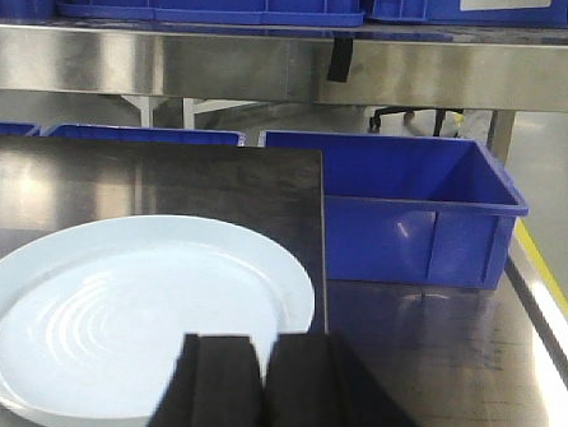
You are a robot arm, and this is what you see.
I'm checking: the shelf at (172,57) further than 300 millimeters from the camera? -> Yes.
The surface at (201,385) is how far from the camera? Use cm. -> 9.8 centimeters.
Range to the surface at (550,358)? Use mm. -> 1033 millimeters.
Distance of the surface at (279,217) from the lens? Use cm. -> 46.4 centimeters.
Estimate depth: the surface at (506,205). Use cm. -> 112.1 centimeters.
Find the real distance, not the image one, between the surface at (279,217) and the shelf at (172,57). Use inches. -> 7.8 inches.
